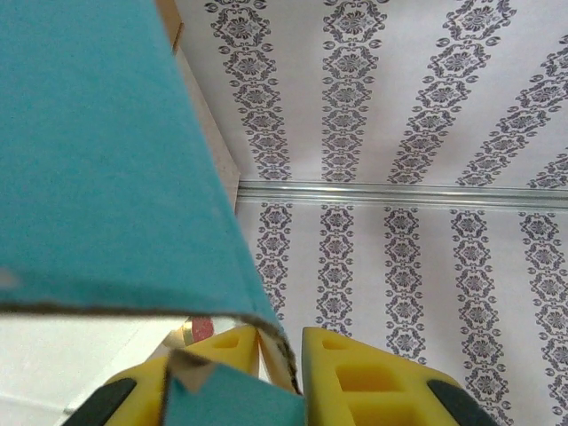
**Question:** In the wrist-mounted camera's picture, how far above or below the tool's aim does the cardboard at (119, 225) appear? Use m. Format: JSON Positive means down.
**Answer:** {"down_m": -0.042}

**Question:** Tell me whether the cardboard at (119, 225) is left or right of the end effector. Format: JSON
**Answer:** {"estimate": "left"}

